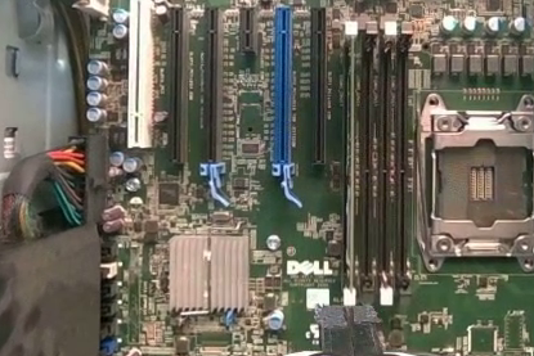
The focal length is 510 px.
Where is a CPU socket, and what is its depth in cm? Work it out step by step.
Location: (476, 178)
Opposite edges: (482, 111), (482, 256)
Size in pixels = 256 - 111 = 145 px
Actual size ≈ 8.4 cm
Depth = focal length · actual size / size in pixels = 510 · 8.4 / 145 = 29.5 cm
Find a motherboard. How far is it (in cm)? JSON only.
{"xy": [377, 120], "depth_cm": 29.8}
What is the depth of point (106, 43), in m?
0.300
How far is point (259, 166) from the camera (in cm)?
29.9
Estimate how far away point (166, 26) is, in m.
0.300
